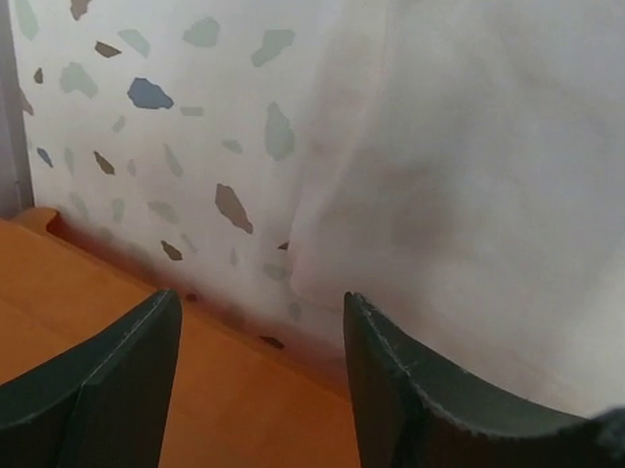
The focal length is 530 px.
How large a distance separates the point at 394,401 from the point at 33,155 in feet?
0.767

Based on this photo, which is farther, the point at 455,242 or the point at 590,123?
the point at 455,242

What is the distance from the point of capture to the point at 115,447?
89 millimetres

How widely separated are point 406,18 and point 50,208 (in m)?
0.209

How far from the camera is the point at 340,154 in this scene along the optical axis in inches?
6.67

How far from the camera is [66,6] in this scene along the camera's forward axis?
0.189 m

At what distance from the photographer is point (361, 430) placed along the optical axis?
11.5 centimetres

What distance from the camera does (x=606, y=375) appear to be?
16.8 cm

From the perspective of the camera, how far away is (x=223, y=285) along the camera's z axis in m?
0.233

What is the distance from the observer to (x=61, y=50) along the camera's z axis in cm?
20.3

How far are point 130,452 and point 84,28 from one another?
159 millimetres

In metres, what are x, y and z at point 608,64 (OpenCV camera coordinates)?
(0.069, -0.040, 0.123)

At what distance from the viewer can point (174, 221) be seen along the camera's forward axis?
0.226m

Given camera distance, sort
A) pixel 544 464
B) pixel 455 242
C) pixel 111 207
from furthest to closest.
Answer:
pixel 111 207 > pixel 455 242 > pixel 544 464

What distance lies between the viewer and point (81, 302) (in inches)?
8.19

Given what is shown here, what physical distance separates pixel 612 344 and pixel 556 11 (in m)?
0.099

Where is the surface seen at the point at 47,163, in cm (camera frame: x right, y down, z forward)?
(-12.8, -3.4, 24.7)

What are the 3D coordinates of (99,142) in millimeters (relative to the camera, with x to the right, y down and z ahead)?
(-92, -40, 221)

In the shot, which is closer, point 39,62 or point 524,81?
point 524,81

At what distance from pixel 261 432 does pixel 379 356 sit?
9.8 centimetres

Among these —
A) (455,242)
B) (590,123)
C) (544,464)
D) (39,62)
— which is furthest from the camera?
(39,62)

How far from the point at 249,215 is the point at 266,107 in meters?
0.047
